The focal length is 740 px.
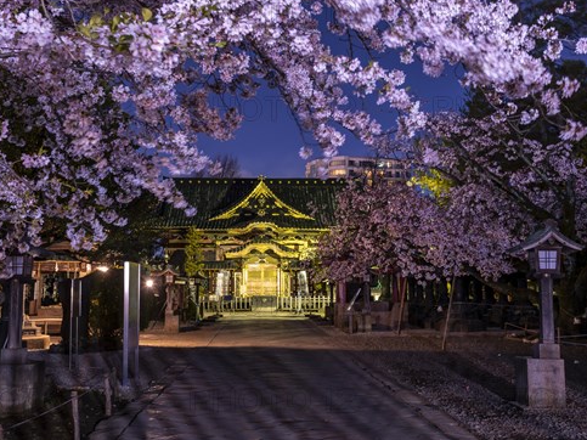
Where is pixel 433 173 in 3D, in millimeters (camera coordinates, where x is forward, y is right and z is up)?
(32565, 6141, 2056)

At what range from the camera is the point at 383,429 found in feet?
30.3

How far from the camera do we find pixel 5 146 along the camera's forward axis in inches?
619

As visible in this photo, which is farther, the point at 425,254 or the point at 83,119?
the point at 425,254

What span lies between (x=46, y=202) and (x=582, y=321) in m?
16.6

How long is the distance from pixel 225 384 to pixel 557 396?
5.80 m

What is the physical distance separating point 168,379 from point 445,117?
13.2 m

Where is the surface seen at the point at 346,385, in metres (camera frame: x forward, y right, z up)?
(13.36, 0.96, -2.98)

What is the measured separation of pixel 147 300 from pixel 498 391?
18639 millimetres

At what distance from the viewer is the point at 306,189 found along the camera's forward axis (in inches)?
2027

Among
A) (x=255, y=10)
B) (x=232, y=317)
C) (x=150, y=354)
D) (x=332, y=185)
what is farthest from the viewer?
(x=332, y=185)

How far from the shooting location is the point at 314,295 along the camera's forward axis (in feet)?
146

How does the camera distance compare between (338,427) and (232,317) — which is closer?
(338,427)

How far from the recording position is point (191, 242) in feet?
136

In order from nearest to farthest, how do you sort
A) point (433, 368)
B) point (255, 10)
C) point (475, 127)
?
point (255, 10) < point (433, 368) < point (475, 127)

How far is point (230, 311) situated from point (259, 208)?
765 centimetres

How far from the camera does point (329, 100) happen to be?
760cm

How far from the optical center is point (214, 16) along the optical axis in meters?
6.22

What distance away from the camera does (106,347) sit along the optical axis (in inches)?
801

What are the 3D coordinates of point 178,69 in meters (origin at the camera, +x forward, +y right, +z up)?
(7.60, -1.17, 1.53)

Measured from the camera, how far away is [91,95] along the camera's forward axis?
7.89 m

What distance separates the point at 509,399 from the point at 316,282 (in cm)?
2889

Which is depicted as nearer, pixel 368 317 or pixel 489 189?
pixel 489 189
